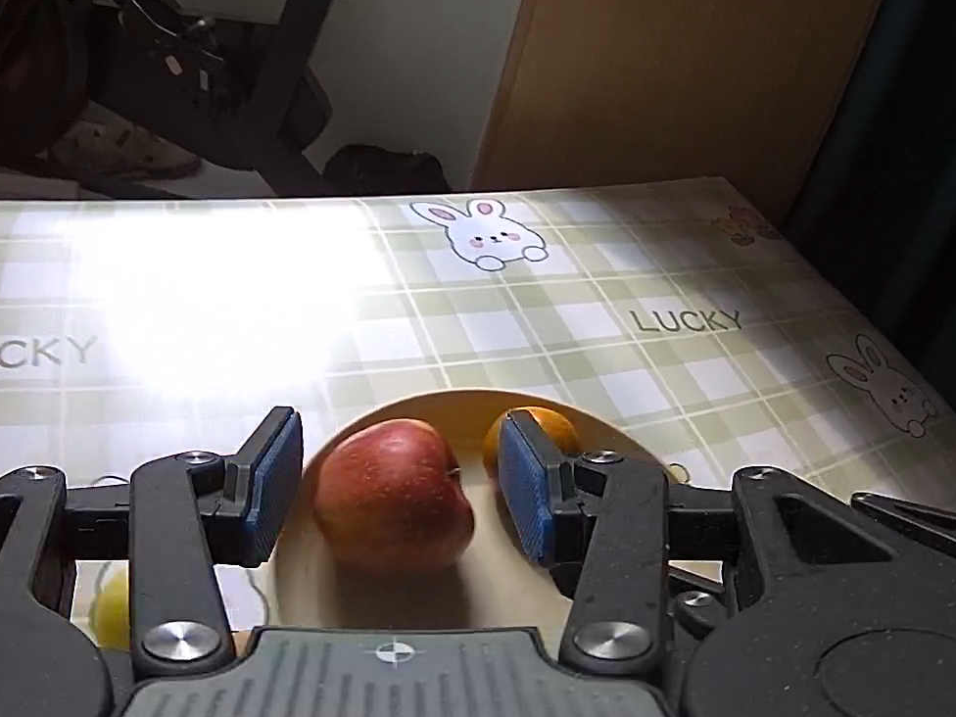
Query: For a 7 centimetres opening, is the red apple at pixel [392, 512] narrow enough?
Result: Yes.
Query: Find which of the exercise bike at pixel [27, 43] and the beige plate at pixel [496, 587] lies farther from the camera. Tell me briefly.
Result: The exercise bike lies farther out.
